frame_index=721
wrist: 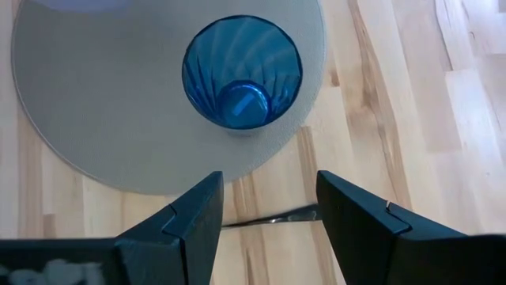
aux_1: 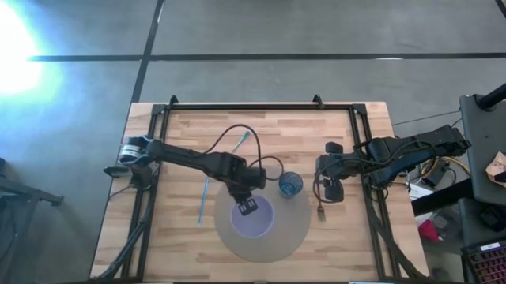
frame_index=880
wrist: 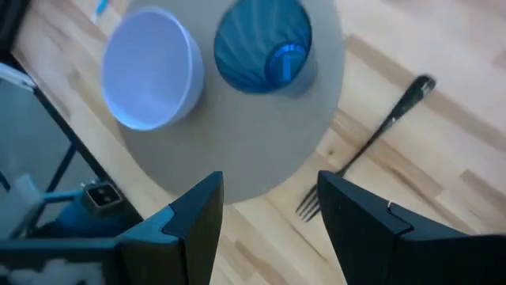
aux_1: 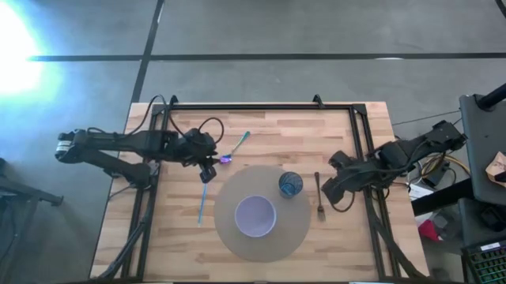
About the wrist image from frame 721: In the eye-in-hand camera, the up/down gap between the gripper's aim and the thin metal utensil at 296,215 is 122mm down.
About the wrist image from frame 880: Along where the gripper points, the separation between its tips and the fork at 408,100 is 176mm.
